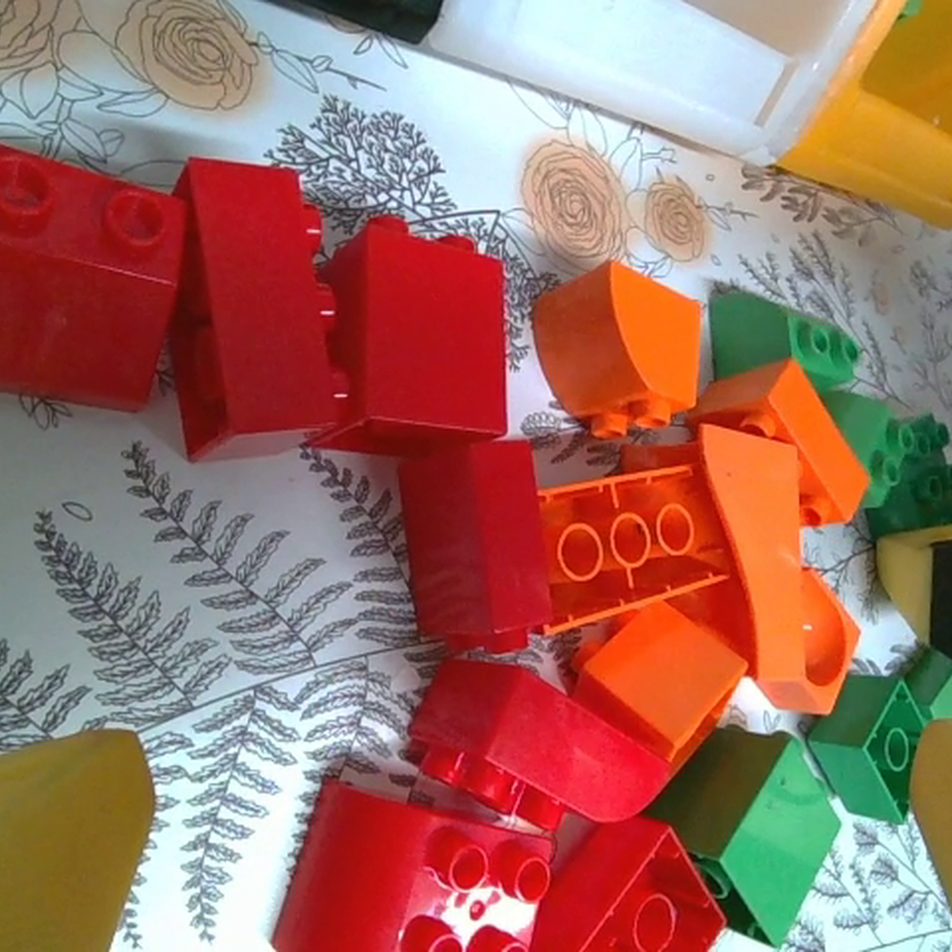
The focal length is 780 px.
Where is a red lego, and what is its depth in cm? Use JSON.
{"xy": [62, 252], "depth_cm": 11.7}
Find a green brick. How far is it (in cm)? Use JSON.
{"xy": [750, 812], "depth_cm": 18.5}
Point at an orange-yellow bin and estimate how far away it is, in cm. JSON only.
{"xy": [943, 94], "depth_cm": 30.9}
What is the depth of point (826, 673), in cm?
23.2
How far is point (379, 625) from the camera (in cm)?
17.0
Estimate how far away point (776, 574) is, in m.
0.202
